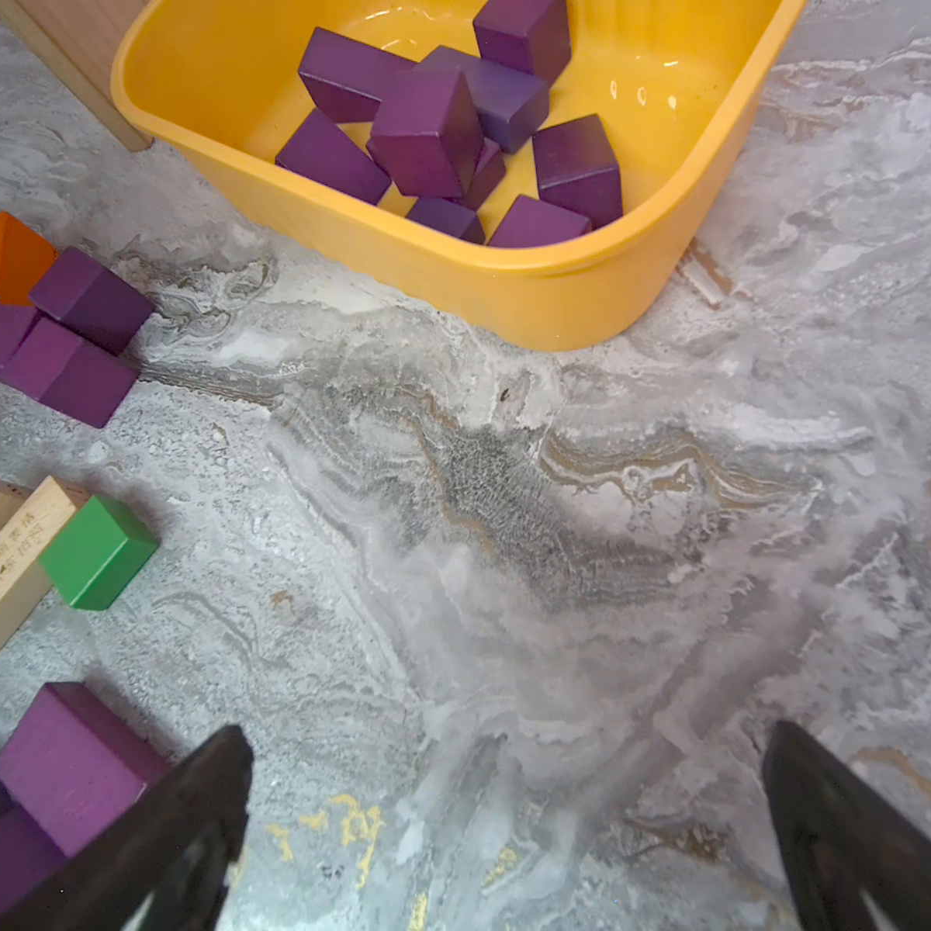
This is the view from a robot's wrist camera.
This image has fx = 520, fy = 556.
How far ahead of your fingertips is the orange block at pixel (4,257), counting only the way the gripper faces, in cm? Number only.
20.2
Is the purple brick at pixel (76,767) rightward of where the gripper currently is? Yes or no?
no
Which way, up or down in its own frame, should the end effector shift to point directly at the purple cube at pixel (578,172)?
up
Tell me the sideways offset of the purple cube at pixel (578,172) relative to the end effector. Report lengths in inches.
right: 1.1
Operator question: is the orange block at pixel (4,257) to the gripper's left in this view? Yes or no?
yes
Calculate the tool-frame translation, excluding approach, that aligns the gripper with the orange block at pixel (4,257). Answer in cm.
left: 24.2, up: 5.5
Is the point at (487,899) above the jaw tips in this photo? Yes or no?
no
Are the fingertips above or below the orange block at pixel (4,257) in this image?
below
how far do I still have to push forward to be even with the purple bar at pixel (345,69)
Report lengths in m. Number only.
0.228
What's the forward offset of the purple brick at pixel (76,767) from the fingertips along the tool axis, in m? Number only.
0.047
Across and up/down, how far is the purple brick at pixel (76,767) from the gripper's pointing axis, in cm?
left: 13.9, down: 7.4
